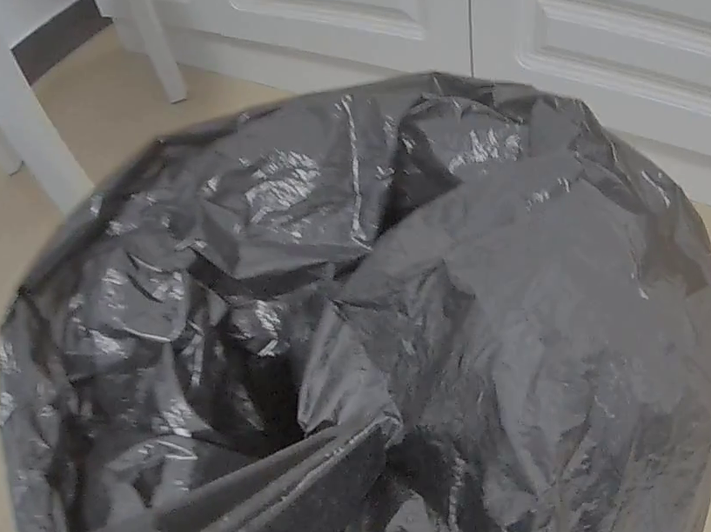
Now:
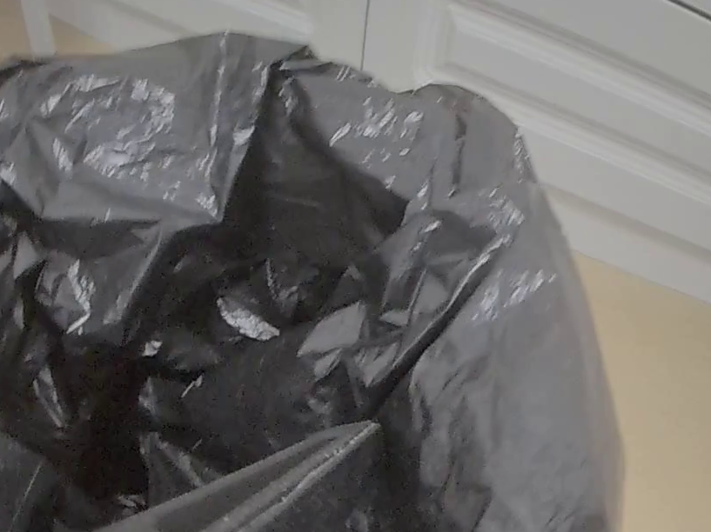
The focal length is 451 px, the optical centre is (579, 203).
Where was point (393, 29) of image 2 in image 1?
[494, 26]
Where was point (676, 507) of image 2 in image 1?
out of view
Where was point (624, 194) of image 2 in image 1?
[710, 138]
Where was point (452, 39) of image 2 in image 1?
[546, 27]
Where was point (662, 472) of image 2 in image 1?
out of view
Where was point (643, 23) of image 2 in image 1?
out of view
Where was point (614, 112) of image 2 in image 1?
[691, 68]
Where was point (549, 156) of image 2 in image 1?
[641, 113]
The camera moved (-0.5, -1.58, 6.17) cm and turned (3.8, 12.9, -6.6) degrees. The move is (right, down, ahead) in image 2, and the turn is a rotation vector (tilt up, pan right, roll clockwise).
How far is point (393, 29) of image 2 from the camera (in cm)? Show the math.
In image 1: (494, 26)
Lens distortion: too large to triangulate
Depth by eye: about 32.0 cm
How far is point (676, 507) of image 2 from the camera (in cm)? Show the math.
In image 1: out of view, so can't triangulate
Depth by eye: about 30.7 cm
